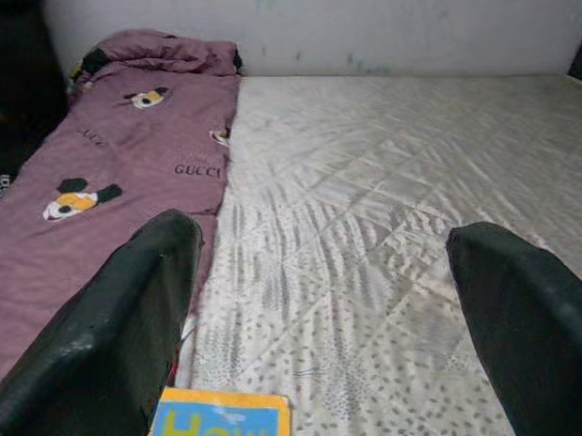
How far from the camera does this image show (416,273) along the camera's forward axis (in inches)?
24.27

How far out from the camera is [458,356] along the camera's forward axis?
50.1 cm

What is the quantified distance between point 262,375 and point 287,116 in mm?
778

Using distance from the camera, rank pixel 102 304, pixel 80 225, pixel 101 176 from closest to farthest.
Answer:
pixel 102 304 < pixel 80 225 < pixel 101 176

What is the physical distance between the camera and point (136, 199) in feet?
2.388

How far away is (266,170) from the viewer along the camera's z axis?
85.0 centimetres

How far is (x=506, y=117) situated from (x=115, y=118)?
1093mm

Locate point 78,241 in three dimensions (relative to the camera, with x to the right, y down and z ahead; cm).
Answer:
(-35.3, 3.8, 63.9)

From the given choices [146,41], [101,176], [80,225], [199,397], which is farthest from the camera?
[146,41]

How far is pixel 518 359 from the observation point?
73mm

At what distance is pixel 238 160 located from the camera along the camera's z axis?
0.884 metres

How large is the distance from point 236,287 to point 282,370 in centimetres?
15.3

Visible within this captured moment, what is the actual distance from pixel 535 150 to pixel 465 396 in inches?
29.75

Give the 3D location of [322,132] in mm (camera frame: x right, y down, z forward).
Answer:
(81, -227, 1009)

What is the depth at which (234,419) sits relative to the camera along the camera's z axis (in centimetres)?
42.5

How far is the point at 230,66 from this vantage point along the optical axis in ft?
3.956

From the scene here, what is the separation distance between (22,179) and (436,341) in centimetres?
83.5

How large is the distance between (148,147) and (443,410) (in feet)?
2.498

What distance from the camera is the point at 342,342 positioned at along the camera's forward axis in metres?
0.516

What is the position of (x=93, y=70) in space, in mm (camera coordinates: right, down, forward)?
(-622, -463, 1205)

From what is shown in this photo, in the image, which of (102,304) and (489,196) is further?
(489,196)

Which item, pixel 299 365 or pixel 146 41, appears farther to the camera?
pixel 146 41

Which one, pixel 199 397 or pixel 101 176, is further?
pixel 101 176
